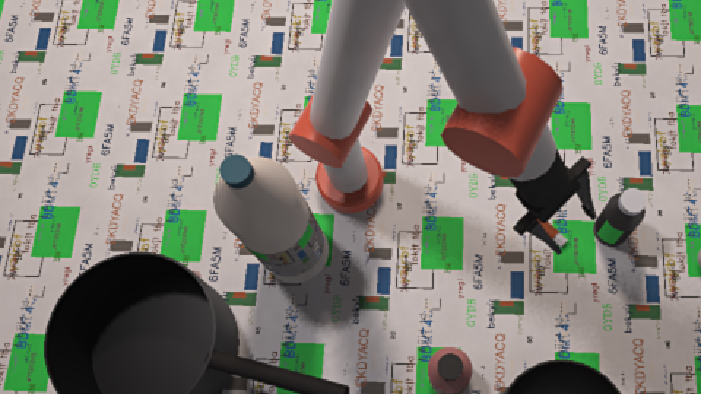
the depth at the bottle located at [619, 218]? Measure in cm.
87.8 cm.
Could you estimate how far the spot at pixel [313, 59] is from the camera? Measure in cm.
111.3 cm.
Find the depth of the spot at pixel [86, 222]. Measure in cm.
107.0 cm.
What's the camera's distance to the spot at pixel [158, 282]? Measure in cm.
102.5 cm.
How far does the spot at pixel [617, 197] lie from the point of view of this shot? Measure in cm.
88.5 cm.
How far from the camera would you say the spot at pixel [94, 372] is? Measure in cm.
99.5 cm.
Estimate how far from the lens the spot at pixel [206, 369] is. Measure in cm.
87.1 cm.
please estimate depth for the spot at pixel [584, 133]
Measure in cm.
102.5 cm.
